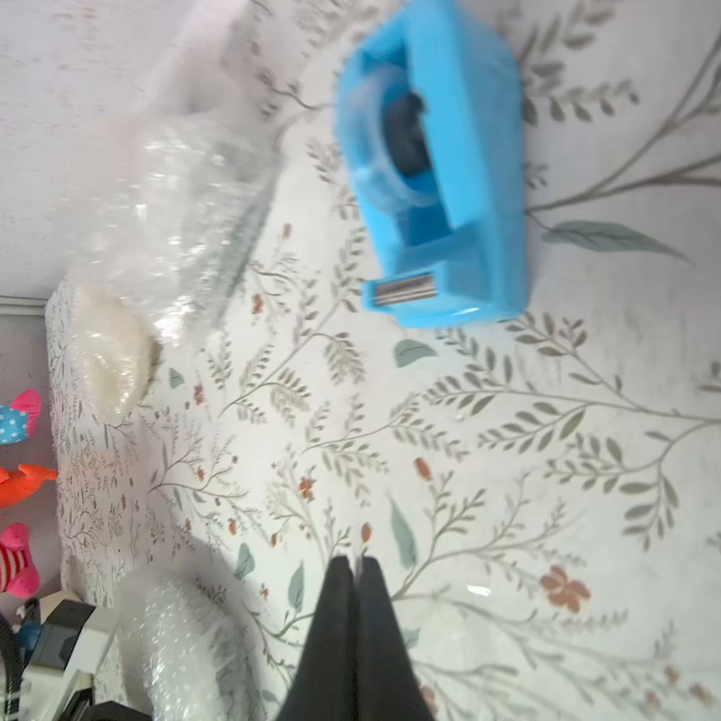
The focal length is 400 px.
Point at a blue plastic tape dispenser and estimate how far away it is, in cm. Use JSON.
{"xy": [428, 83], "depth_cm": 12.4}
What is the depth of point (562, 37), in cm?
13.6
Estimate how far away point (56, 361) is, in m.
0.712
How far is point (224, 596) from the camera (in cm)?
30.8
